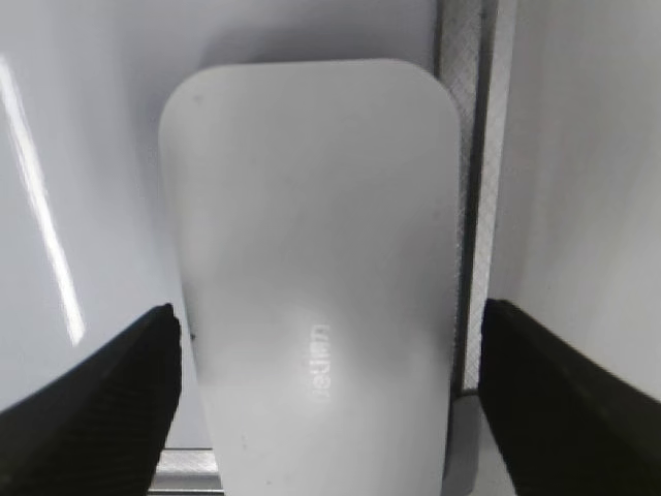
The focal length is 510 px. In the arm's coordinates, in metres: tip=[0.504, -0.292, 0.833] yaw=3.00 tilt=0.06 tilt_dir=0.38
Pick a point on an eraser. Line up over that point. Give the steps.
Eraser: at (315, 279)
Where the gripper would land: (327, 335)
Error right in the picture ≈ -0.003 m
Error up in the picture ≈ 0.016 m
Picture right, in the arm's axes = (cos(yaw), sin(yaw)) = (cos(3.00), sin(3.00)) = (-0.990, 0.141)
Picture up, in the arm's axes = (-sin(yaw), cos(yaw)) = (-0.141, -0.990)
Move = error right * picture right + error up * picture up = -0.003 * (-0.990, 0.141) + 0.016 * (-0.141, -0.990) = (0.001, -0.016) m
Target = tip + move = (0.504, -0.292) + (0.001, -0.016) = (0.505, -0.308) m
Distance to move = sqrt(0.001^2 + (-0.016)^2) = 0.016 m
Already lined up (within 0.02 m)? 0.016 < 0.02, so yes
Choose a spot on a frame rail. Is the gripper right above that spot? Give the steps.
Frame rail: at (474, 155)
Where the gripper would land: (327, 335)
Error right in the picture ≈ 0.037 m
Error up in the picture ≈ 0.037 m
Picture right, in the arm's axes = (cos(yaw), sin(yaw)) = (cos(3.00), sin(3.00)) = (-0.990, 0.141)
Picture up, in the arm's axes = (-sin(yaw), cos(yaw)) = (-0.141, -0.990)
Move = error right * picture right + error up * picture up = 0.037 * (-0.990, 0.141) + 0.037 * (-0.141, -0.990) = (-0.042, -0.031) m
Target = tip + move = (0.504, -0.292) + (-0.042, -0.031) = (0.462, -0.323) m
Distance to move = sqrt((-0.042)^2 + (-0.031)^2) = 0.052 m
Lined up (within 0.02 m)? 0.052 >= 0.02, so no
